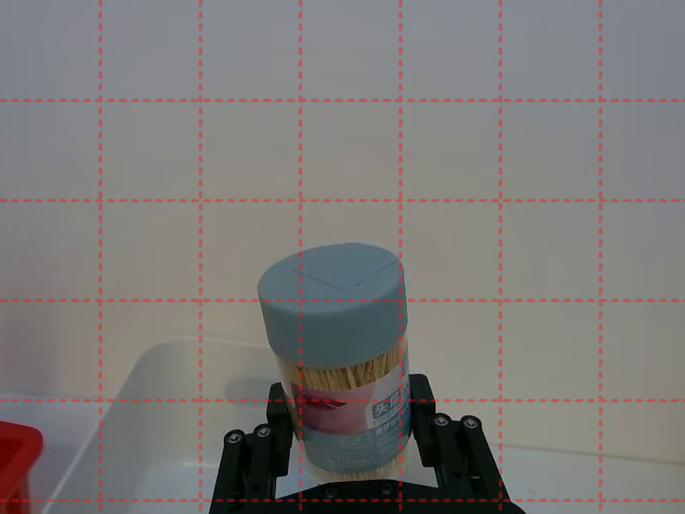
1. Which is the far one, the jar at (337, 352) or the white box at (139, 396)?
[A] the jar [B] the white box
B
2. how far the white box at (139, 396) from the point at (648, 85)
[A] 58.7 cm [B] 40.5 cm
B
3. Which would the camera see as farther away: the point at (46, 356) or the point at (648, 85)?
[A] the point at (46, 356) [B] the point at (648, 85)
A
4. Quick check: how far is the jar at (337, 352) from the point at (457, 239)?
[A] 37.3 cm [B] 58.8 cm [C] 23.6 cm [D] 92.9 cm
C
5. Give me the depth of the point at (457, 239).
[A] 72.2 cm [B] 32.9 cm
B
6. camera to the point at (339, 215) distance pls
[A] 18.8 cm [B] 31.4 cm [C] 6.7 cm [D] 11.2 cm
B
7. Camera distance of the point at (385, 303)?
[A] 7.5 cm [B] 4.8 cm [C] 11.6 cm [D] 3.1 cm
C
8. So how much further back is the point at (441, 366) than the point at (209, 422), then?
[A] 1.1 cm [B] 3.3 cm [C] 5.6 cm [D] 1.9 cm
C
